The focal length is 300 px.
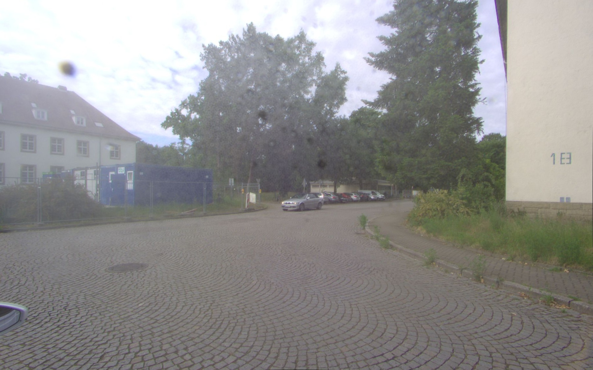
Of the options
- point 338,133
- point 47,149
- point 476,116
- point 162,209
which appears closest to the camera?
point 476,116

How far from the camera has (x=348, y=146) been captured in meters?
53.5

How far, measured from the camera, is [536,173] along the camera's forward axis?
13287 millimetres

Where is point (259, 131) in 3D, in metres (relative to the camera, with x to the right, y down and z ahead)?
(-5.06, -7.76, 41.61)

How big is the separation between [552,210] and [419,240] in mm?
7685

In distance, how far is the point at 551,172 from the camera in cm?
1297

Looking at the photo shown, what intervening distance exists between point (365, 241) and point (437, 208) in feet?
12.3

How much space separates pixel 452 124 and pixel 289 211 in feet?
42.0

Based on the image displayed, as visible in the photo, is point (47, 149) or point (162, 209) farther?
point (47, 149)

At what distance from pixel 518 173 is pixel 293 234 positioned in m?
10.7

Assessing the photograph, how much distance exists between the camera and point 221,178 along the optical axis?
46605 mm

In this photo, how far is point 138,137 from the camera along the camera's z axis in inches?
1942

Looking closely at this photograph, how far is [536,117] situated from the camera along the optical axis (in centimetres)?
1328

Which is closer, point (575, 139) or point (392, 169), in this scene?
point (575, 139)

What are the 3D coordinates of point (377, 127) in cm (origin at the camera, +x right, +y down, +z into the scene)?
(455, -343, 1706)

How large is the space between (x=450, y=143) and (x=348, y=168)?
37.9 meters

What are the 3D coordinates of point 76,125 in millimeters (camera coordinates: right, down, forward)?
(-31465, -9018, 43310)

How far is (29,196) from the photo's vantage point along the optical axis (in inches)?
549

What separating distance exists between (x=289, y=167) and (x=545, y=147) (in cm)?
3356

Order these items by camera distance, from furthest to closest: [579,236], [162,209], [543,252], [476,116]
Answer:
[162,209] > [476,116] > [579,236] > [543,252]

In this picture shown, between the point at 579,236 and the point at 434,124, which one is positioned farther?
the point at 434,124

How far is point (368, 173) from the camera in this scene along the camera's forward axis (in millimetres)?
65982

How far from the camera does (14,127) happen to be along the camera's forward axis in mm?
37541
